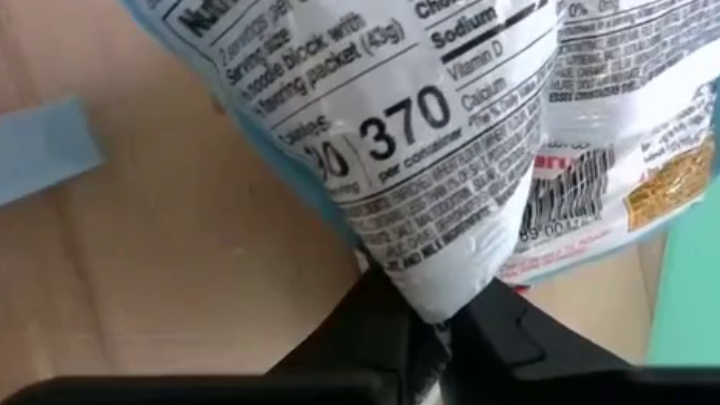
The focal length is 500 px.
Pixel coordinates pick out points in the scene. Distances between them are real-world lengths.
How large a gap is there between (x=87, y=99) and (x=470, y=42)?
0.270 feet

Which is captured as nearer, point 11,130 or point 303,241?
point 11,130

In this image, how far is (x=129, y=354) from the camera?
0.377ft

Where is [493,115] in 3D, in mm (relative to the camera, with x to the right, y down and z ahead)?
(19, -13, 72)

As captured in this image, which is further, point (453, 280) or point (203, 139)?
point (203, 139)

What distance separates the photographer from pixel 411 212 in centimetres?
7.3

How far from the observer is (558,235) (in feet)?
0.341

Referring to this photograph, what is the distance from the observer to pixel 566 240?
10.5cm

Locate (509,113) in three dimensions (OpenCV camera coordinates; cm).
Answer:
(2.2, -1.3, 7.3)

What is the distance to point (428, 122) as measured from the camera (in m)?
0.069

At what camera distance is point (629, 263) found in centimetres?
16.7

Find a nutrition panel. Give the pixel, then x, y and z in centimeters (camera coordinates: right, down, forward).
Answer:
(414, 96), at (0.8, -1.4, 6.8)

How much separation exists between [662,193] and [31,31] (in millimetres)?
137

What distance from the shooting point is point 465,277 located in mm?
78

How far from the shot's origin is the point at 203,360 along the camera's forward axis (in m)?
0.121

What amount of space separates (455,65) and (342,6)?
0.017 metres

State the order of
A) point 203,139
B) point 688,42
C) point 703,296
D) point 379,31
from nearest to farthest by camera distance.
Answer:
point 379,31, point 688,42, point 203,139, point 703,296

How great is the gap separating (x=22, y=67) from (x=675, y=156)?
137mm
